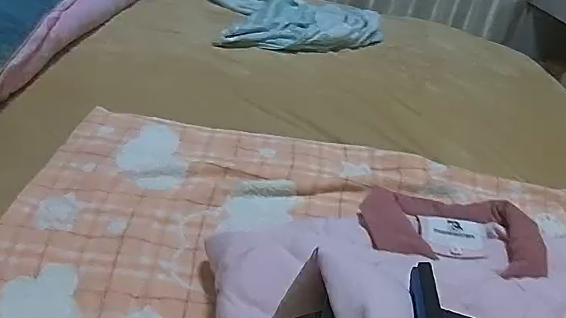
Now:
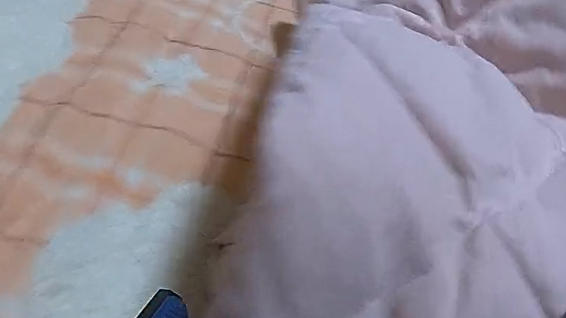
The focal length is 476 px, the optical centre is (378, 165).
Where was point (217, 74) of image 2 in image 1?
[169, 315]
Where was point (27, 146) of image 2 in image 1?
out of view
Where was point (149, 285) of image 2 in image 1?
out of view
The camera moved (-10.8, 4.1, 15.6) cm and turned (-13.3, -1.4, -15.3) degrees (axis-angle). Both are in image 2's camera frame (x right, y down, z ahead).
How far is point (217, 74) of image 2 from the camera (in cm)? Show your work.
In image 1: (169, 315)
Lens distortion: too large to triangulate
Depth ~ 25.1 cm
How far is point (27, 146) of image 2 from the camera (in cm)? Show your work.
In image 1: out of view, so can't triangulate
Depth ~ 16.4 cm
